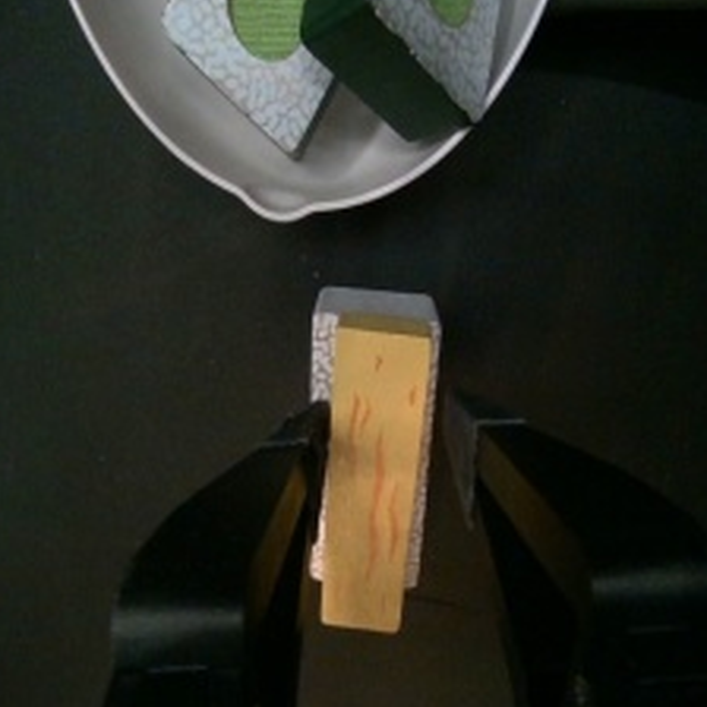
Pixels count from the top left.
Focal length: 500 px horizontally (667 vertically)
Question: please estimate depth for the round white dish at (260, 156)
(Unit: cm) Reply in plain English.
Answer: Its depth is about 13.1 centimetres.

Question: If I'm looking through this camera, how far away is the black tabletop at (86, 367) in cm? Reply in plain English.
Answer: Around 17.3 centimetres.

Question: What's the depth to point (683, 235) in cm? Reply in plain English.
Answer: Looks like 14.5 centimetres.

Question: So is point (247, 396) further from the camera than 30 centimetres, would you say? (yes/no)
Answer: no

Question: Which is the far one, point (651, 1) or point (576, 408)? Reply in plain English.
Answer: Farther: point (576, 408)

